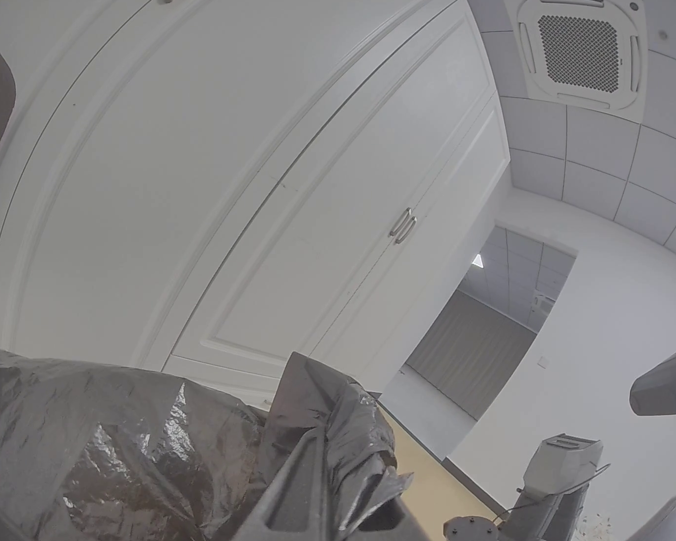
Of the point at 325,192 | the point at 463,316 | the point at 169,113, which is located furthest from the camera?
the point at 463,316

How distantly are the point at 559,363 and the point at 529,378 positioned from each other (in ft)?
0.956

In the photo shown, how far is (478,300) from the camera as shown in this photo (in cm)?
618.7

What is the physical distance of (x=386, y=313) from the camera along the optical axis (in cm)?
93.5

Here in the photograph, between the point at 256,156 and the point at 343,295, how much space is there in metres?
0.449

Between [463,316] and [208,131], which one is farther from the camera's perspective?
[463,316]

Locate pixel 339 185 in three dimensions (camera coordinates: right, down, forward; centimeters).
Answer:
(0.5, -20.0, 59.1)

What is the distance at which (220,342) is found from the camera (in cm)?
55.3

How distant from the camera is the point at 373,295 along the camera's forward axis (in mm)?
838

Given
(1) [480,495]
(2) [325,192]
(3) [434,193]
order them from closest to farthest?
(2) [325,192]
(3) [434,193]
(1) [480,495]

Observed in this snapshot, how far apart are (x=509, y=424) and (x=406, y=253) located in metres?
1.970

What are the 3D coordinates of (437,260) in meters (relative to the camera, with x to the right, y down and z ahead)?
(0.406, -0.045, 1.006)

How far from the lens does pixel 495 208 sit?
2508mm

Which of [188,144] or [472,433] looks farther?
[472,433]

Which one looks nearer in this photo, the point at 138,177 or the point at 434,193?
the point at 138,177

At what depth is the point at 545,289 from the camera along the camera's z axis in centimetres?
356.7

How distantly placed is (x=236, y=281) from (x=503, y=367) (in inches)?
256.89

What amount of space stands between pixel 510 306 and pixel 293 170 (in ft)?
20.151

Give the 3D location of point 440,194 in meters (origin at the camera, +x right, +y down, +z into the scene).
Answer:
(0.354, -0.268, 0.843)

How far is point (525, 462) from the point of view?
4.579ft

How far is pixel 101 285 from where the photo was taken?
0.350 m

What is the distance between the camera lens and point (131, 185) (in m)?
0.336

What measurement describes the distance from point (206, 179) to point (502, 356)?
22.011 ft
